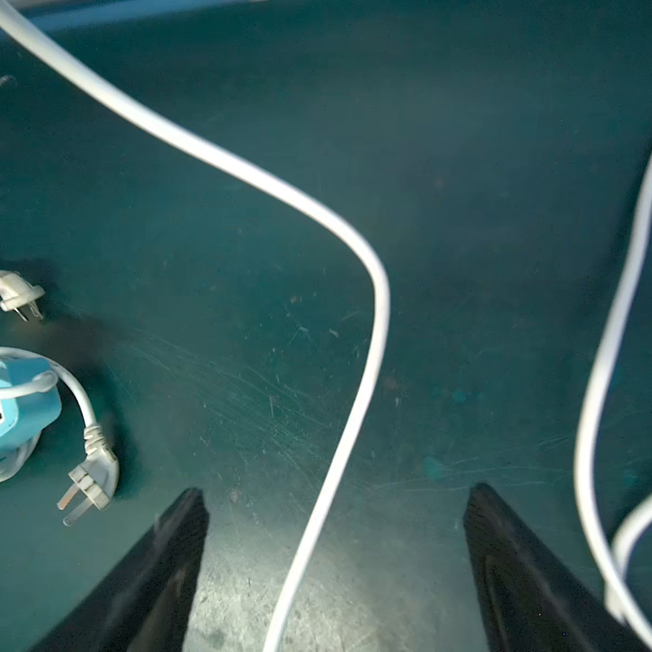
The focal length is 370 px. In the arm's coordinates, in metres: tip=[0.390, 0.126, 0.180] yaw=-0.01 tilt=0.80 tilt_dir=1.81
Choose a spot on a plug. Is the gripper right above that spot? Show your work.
Plug: pixel (94, 476)
Going straight down, the gripper lands at: (389, 466)
Offset right in the image ≈ -0.221 m
Offset up in the image ≈ -0.012 m
Image right, in the arm's axes = (cos(yaw), sin(yaw)) = (cos(-0.01), sin(-0.01)) = (1.000, -0.010)
Image up, in the arm's axes = (-sin(yaw), cos(yaw)) = (0.010, 1.000)
Move = offset right · image right + offset up · image up = -0.221 · (1.000, -0.010) + (-0.012) · (0.010, 1.000) = (-0.221, -0.010) m
Target = tip + move = (0.390, 0.126) + (-0.221, -0.010) = (0.169, 0.116) m
Distance to move = √((-0.221)² + (-0.010)²) = 0.221 m
Lined up (within 0.02 m)? 0.221 ≥ 0.02, so no
